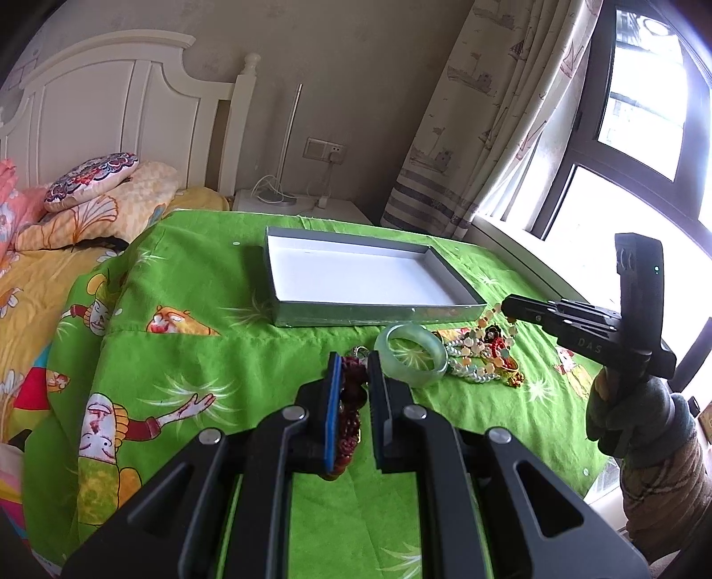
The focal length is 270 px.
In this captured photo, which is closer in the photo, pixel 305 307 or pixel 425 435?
pixel 425 435

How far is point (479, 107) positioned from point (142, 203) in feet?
3.685

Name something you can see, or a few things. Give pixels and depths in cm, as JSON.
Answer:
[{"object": "green cloth", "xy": [214, 356], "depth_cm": 20.5}]

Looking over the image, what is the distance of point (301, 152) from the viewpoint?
3.298 feet

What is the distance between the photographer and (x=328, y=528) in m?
0.124

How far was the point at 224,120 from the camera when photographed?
2.591 feet

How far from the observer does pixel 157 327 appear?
20.3cm

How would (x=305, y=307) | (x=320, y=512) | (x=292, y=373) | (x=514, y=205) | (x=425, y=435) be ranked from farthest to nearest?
1. (x=514, y=205)
2. (x=305, y=307)
3. (x=292, y=373)
4. (x=320, y=512)
5. (x=425, y=435)

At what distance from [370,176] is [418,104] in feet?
1.372

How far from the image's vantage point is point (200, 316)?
23.6 centimetres

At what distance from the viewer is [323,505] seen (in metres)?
0.137

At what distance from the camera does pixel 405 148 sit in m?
1.126

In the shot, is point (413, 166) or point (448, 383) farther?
point (413, 166)

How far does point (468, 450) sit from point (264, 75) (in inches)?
46.04

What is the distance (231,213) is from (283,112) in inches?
28.16

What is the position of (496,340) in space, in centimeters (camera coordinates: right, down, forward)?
(17.5, 5.8, 30.2)

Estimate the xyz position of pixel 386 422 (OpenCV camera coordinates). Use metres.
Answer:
(0.010, 0.038, 0.075)

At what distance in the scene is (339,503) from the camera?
0.462 ft
